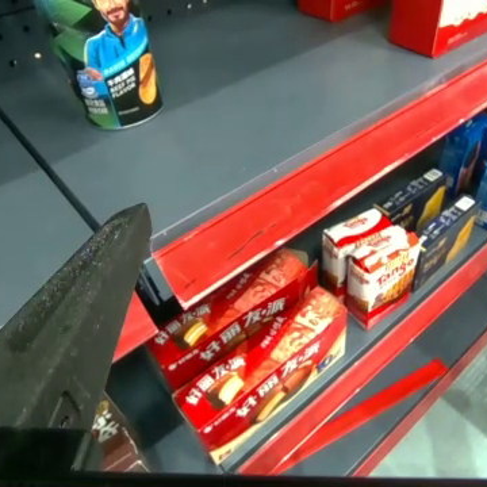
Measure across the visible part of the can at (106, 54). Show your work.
True size ~ 5.8 cm
Opposite edges: (67, 68), (148, 41)
Size in the image = sqrt((148 - 67)**2 + (68 - 41)**2) = 85 px
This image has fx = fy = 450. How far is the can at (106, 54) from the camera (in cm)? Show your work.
Depth = focal length * true size / size in the image = 450 * 5.8 / 85 = 30.7 cm
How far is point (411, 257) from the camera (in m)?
0.63
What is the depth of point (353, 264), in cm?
60.4
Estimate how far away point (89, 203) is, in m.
0.29
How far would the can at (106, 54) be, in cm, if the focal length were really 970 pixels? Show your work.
Depth = focal length * true size / size in the image = 970 * 5.8 / 85 = 66.2 cm
